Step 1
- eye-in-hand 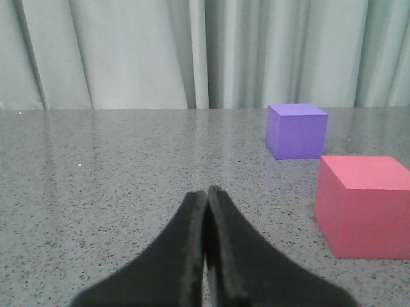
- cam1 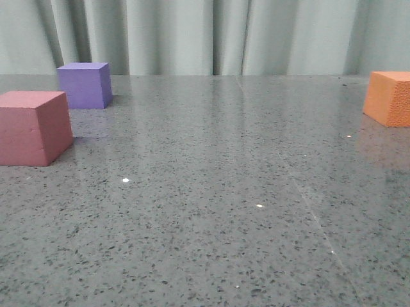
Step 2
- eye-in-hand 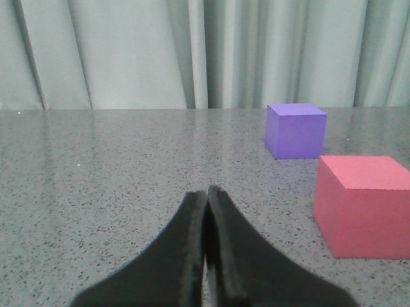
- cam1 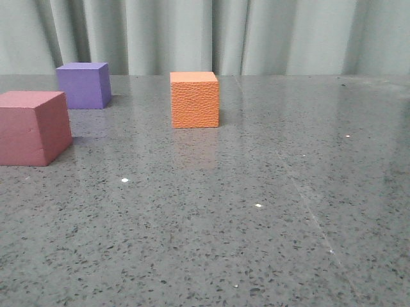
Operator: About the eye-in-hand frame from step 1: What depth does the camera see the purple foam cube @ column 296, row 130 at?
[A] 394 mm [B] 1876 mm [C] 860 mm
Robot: A
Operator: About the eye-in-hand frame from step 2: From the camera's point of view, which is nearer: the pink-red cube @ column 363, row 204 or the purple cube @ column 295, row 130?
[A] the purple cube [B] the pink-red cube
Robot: B
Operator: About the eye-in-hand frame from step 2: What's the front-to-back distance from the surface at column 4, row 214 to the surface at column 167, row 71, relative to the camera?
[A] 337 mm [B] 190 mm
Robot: A
